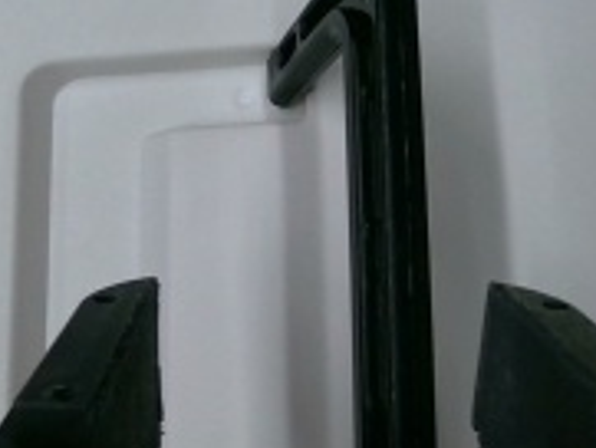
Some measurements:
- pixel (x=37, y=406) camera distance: 6.7 cm
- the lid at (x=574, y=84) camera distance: 13.9 cm
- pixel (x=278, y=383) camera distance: 13.4 cm
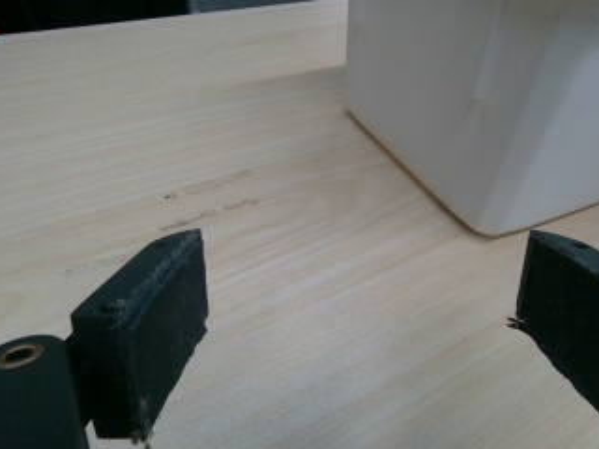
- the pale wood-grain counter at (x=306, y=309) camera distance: 18.5 cm
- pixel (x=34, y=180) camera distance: 25.3 cm
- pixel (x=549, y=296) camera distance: 8.6 cm
